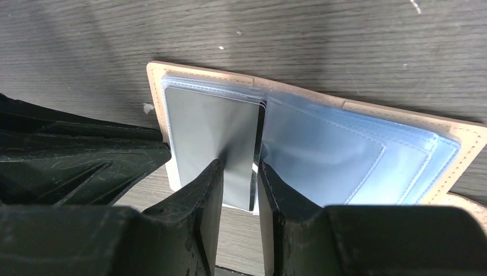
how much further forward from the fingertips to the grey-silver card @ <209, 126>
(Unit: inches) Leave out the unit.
0.5
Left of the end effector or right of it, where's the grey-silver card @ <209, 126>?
left
